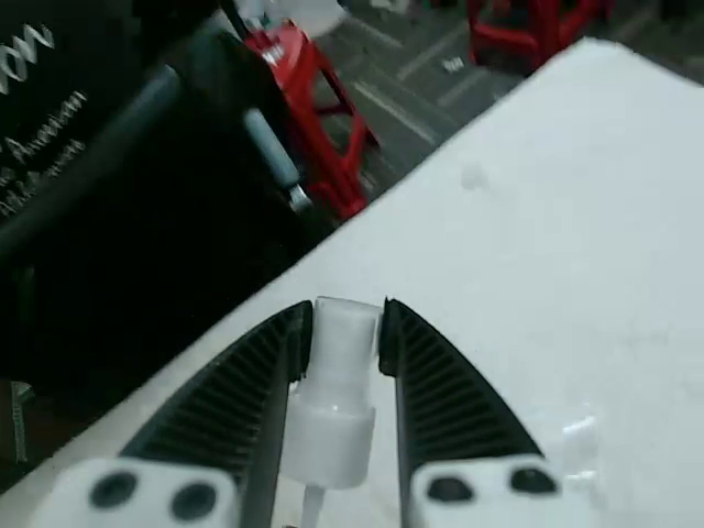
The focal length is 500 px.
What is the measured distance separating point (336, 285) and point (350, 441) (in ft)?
1.124

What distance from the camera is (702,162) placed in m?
0.401

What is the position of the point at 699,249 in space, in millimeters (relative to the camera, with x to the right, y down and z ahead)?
(259, -7, 367)

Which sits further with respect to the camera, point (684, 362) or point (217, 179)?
point (217, 179)

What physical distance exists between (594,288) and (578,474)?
0.450ft

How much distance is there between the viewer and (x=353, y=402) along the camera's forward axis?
13.7 centimetres

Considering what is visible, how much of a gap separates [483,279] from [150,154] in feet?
1.055

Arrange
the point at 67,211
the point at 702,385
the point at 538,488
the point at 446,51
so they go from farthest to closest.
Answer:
1. the point at 446,51
2. the point at 67,211
3. the point at 702,385
4. the point at 538,488

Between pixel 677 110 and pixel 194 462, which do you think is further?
pixel 677 110

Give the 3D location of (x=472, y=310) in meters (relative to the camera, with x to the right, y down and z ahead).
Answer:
(0.105, 0.043, 0.413)

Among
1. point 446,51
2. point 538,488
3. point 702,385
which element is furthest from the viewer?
point 446,51

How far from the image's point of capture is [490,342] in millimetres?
393

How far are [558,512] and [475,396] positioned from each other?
0.100 ft

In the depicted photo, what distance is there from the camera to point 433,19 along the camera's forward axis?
183.2 cm

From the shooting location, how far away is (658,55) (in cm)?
130.8

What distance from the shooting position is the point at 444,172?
0.503m

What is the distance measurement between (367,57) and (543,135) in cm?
153.5

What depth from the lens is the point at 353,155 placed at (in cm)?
146.0

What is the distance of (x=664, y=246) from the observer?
1.241ft

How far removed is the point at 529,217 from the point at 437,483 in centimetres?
39.5

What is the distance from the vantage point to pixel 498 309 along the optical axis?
40.5 centimetres

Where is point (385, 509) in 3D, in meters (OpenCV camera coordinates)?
(0.028, 0.179, 0.358)

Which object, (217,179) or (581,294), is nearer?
(581,294)
